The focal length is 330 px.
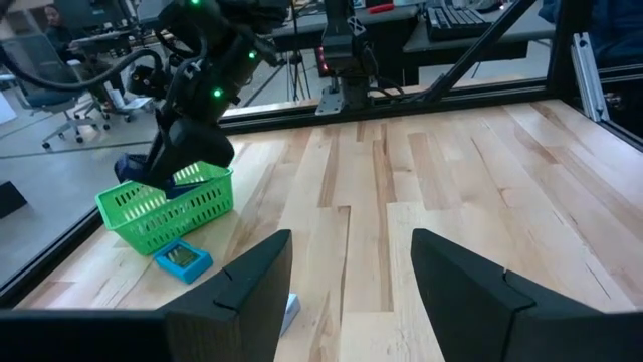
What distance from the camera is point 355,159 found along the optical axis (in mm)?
499

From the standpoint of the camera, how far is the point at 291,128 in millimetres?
651

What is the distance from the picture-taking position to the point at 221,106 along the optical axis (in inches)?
14.34

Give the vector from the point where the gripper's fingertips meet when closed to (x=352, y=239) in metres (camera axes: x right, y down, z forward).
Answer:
(0.019, 0.041, 0.239)

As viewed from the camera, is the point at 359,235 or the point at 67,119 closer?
the point at 359,235

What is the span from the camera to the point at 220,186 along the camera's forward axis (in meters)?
0.41

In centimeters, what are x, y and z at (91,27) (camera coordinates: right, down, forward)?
(-246.7, -165.6, 341.4)

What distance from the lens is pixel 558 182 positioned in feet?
1.22

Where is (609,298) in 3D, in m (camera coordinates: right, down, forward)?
(0.217, 0.087, 0.245)

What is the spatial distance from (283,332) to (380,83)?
1.794ft

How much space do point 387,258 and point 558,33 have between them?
1.624ft

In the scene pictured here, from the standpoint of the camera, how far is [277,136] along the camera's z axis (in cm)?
62.9

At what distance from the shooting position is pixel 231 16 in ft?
1.16

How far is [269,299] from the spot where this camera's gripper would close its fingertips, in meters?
0.04

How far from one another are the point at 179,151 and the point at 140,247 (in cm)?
12.7

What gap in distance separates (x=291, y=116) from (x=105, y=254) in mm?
404

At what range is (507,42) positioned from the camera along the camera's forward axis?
0.77 meters

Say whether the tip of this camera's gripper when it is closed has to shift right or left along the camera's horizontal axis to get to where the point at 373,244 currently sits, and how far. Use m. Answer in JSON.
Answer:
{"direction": "right", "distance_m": 0.040}

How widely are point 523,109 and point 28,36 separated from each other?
4460 millimetres

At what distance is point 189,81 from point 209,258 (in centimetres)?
18.8

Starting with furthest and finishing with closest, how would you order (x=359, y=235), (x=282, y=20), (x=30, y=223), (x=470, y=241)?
(x=30, y=223), (x=282, y=20), (x=359, y=235), (x=470, y=241)

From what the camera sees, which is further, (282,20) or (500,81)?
(500,81)

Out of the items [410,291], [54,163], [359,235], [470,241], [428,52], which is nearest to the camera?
[410,291]

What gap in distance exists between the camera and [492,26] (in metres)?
0.53

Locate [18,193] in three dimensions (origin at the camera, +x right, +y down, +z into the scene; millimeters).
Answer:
(-2473, 78, 2604)

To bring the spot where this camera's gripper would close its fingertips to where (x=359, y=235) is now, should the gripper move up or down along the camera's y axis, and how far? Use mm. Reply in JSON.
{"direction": "down", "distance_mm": 37}

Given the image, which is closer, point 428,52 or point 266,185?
point 266,185
